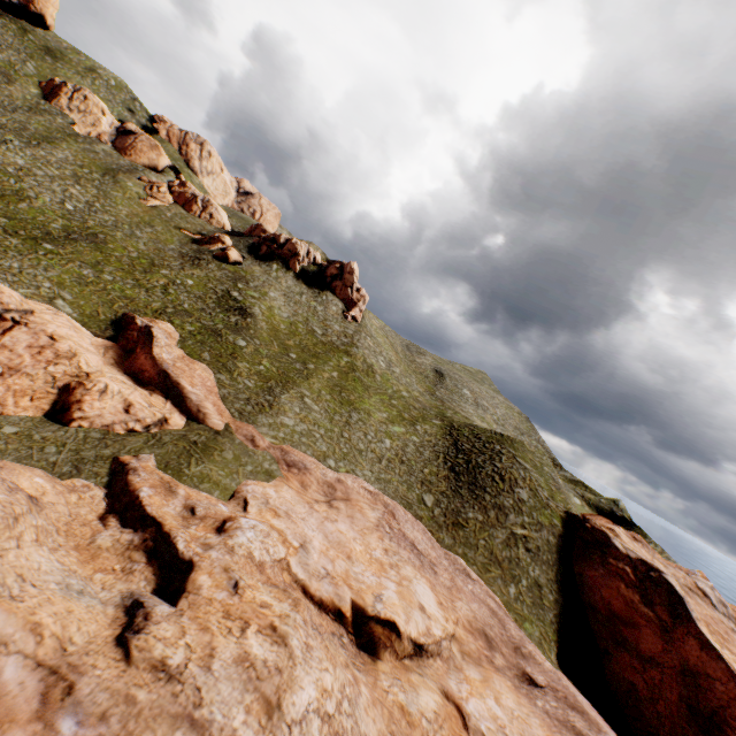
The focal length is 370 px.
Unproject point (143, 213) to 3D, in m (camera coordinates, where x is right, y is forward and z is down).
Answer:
(-37.53, 61.44, -25.82)

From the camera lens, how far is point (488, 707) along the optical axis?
18453mm

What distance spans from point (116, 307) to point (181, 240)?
1064 inches

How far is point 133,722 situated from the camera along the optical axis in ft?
32.7

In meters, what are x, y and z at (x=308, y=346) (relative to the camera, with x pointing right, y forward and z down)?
(-8.20, 50.94, -2.94)

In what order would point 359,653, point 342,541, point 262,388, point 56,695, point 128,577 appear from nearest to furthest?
1. point 56,695
2. point 128,577
3. point 359,653
4. point 342,541
5. point 262,388

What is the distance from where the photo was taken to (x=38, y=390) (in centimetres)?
2439

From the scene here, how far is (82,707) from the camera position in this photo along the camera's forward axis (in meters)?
9.93

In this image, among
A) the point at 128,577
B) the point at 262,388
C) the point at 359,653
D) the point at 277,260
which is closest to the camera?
the point at 128,577

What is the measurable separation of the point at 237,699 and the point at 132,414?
20.9 metres

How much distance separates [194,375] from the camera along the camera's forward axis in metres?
32.6

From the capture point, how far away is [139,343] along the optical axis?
33.5 metres

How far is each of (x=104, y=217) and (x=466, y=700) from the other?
6839 centimetres

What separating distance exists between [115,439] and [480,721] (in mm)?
26524

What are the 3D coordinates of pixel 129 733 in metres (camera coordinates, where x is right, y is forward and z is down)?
(-6.34, 9.77, 9.70)

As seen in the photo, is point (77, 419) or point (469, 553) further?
point (469, 553)

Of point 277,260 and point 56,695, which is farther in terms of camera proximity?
point 277,260

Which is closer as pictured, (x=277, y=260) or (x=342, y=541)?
(x=342, y=541)

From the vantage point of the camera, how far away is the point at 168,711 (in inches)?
409

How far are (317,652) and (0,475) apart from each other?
16086 millimetres

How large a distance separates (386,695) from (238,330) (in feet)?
125

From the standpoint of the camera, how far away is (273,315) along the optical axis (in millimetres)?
52688

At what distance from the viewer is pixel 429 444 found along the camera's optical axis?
43438mm
